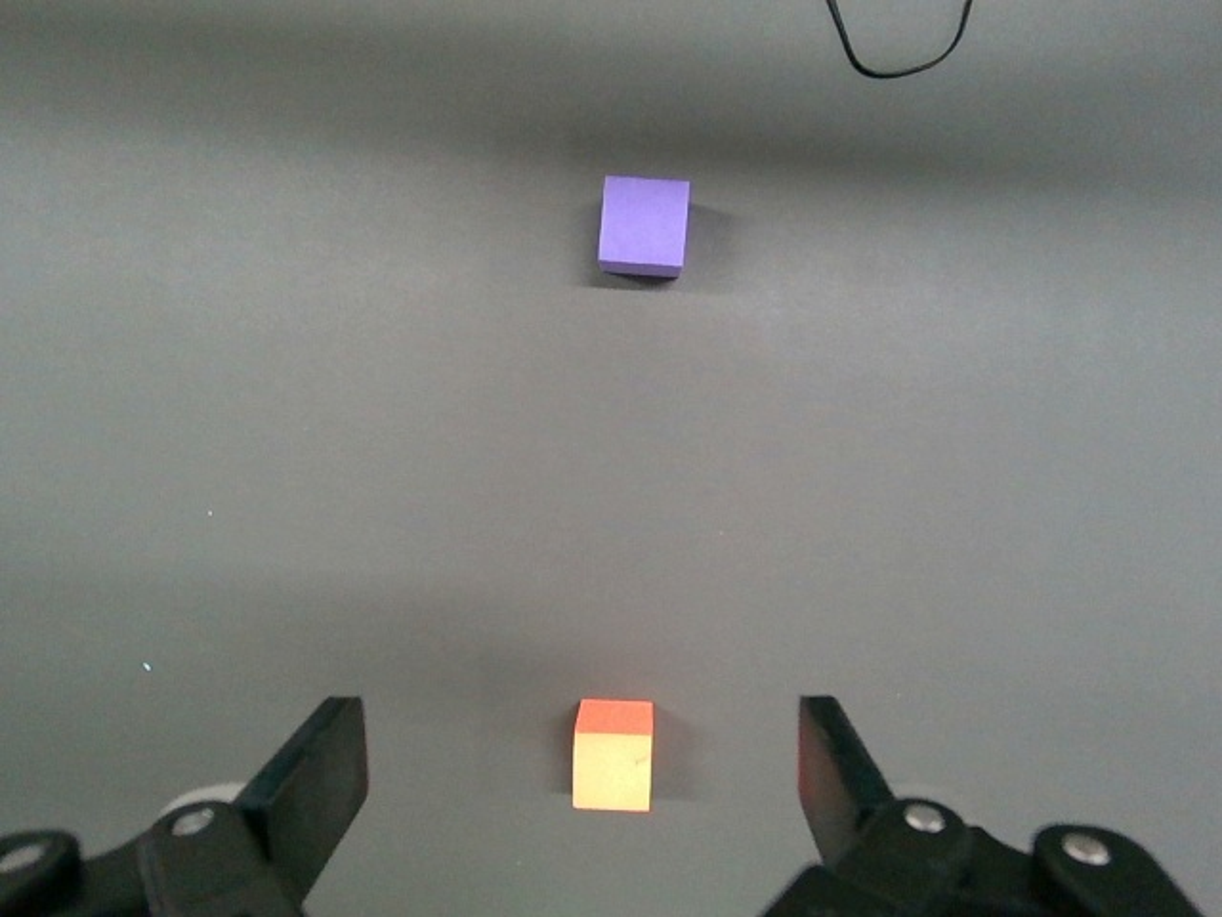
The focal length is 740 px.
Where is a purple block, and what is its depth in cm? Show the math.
Location: (644, 224)
Edges: (601, 224), (686, 231)
Size in pixels = sqrt((686 - 601)^2 + (231 - 224)^2) = 85 px
Real size: about 6.1 cm
Distance = focal length * real size / size in pixels = 740 * 6.1 / 85 = 53.1 cm
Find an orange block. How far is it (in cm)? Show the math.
Location: (613, 753)
Edges: (610, 810), (614, 699)
Size in pixels = sqrt((614 - 610)^2 + (810 - 699)^2) = 111 px
Real size: about 8.4 cm
Distance = focal length * real size / size in pixels = 740 * 8.4 / 111 = 56.0 cm
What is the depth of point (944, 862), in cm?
9.6
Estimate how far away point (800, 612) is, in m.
0.609
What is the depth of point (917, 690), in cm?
61.2
